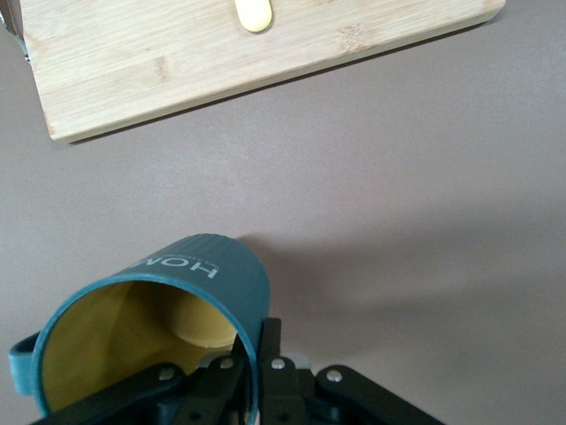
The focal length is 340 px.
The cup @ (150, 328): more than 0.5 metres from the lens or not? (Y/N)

N

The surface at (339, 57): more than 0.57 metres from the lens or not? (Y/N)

N

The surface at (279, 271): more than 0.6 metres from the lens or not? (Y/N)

N

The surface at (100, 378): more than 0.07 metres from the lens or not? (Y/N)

Y

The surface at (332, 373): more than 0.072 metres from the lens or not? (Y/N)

Y

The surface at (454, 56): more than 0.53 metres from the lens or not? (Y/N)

N

